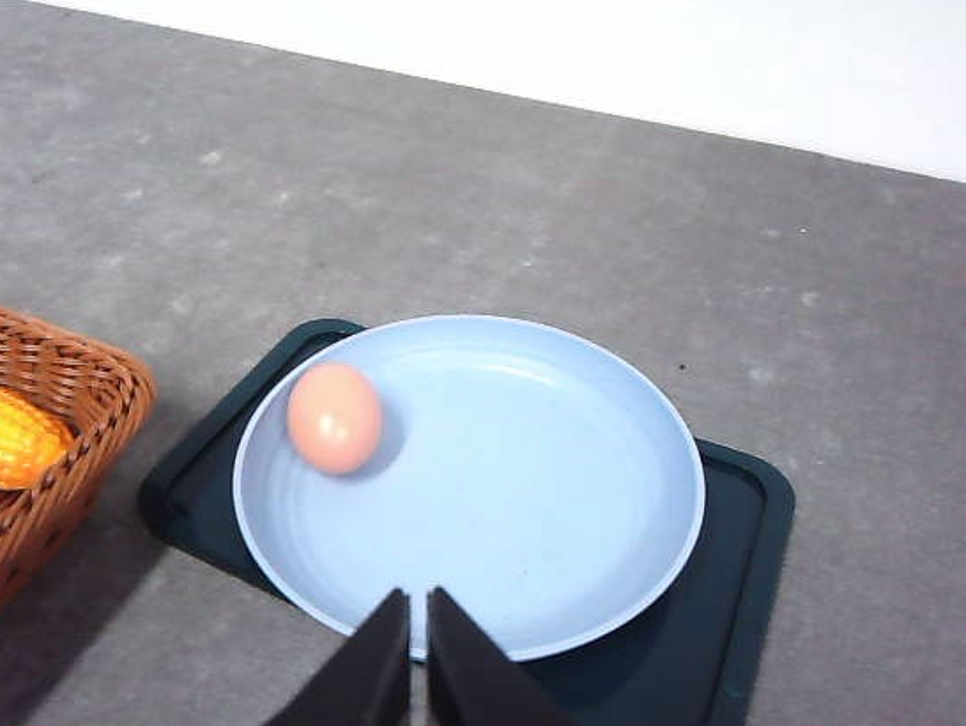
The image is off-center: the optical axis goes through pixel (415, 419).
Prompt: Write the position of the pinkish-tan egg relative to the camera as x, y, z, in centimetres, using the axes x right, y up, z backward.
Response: (-3.5, 0.1, -34.6)

